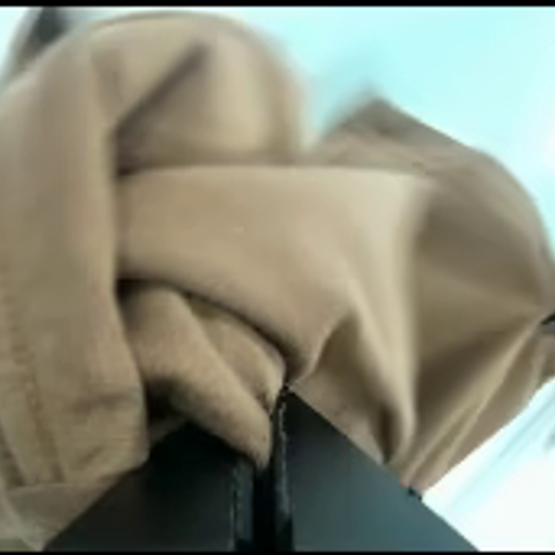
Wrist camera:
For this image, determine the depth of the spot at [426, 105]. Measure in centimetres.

41.7 centimetres.

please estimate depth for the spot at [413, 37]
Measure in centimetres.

Looks like 40.7 centimetres.

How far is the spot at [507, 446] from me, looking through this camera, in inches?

It's 20.9 inches away.

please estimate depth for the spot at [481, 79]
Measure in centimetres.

Approximately 45.2 centimetres.

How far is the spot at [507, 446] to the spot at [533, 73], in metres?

Looks like 0.246 metres.

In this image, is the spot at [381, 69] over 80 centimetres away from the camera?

No.

